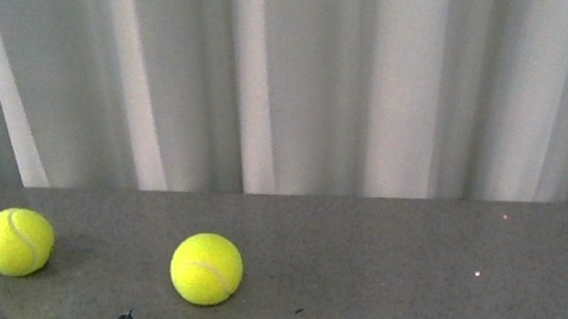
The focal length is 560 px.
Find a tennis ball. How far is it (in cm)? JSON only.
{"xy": [16, 241], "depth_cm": 54.1}
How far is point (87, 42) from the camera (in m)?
0.67
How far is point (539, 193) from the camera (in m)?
0.75
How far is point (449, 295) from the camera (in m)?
0.56
